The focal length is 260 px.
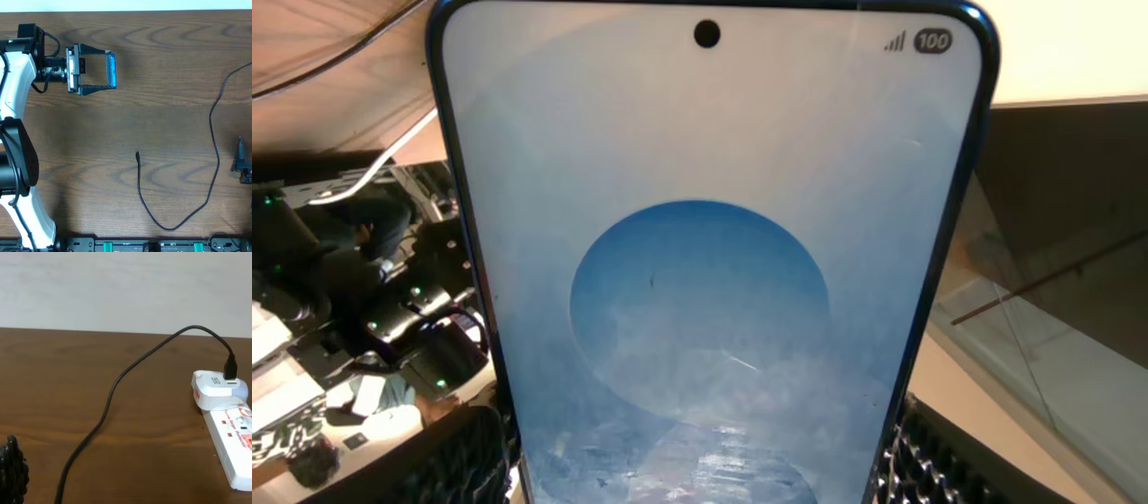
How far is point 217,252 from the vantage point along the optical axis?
0.515 metres

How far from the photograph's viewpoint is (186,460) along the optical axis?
302mm

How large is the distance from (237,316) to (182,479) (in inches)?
17.62

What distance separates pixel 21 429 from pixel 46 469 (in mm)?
76

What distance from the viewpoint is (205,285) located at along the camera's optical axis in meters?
0.551

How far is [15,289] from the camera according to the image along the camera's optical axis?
0.567m

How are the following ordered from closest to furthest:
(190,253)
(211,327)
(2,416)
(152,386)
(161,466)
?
(161,466) < (2,416) < (152,386) < (190,253) < (211,327)

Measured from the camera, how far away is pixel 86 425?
35.0cm

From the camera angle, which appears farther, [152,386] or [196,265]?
[196,265]

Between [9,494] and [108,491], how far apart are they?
19.7 cm

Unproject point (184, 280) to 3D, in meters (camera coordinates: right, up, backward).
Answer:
(0.126, 0.211, -0.548)

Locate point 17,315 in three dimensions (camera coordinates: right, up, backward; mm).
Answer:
(-242, 140, -599)

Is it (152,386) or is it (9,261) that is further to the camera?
(9,261)

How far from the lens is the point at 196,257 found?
522 millimetres

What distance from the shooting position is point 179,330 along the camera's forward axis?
0.591 metres

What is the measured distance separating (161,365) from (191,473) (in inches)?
9.45

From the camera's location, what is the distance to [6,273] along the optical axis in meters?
0.550

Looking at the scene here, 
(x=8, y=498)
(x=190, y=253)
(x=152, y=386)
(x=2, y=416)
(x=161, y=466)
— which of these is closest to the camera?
(x=8, y=498)

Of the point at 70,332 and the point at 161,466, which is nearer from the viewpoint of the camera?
the point at 161,466

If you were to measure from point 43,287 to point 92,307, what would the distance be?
11.1cm

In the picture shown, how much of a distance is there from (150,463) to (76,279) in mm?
419

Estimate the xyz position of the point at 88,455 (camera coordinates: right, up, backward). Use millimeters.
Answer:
(-42, -89, -308)

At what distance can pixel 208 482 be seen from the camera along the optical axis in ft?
0.903
